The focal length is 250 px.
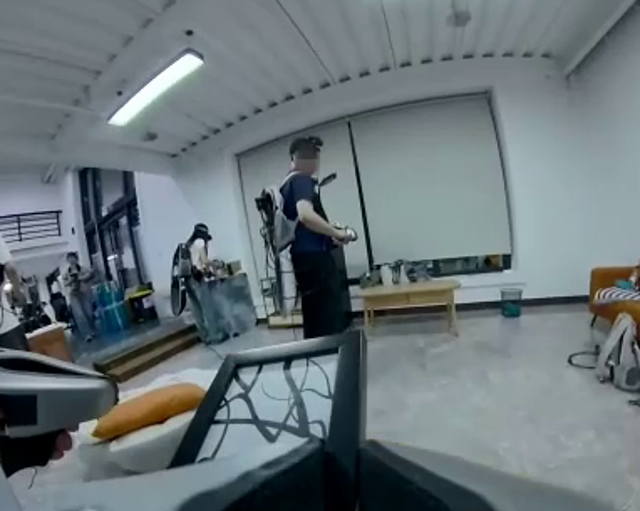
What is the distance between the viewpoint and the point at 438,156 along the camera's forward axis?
10.001 feet

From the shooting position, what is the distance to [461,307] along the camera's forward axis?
290.3 centimetres

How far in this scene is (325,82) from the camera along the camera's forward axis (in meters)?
3.106

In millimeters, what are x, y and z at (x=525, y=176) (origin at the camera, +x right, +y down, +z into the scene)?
(2388, -1060, 2535)

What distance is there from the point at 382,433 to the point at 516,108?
373.8 centimetres

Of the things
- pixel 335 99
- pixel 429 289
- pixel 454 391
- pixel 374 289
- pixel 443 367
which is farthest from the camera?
pixel 335 99

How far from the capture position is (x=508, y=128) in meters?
2.569

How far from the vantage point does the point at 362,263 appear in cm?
351.6

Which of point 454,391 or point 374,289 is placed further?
point 374,289

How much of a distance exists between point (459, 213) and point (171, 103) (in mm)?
3788

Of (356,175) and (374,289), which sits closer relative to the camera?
(374,289)

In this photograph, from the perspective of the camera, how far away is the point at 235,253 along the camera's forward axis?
3.975 meters

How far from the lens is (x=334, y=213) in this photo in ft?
11.852

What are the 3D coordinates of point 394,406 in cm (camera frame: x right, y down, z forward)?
(44.1, 87.8, 127.9)

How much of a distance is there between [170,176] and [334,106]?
3054 mm

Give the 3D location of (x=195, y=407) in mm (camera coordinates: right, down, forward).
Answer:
(-632, 715, 1033)

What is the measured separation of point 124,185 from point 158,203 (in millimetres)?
1863

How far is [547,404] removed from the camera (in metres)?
0.920

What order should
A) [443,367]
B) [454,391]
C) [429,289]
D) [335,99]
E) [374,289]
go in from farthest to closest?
[335,99] → [374,289] → [429,289] → [443,367] → [454,391]

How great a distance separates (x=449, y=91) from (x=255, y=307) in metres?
4.055

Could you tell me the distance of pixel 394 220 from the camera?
10.874 ft

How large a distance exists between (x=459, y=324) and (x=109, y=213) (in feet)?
25.803
